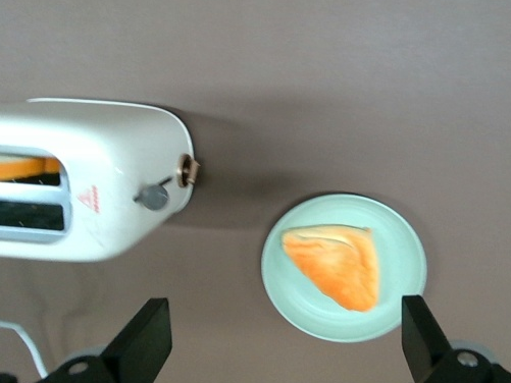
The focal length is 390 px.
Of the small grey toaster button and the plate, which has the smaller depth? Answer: the small grey toaster button
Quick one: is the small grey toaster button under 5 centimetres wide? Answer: yes
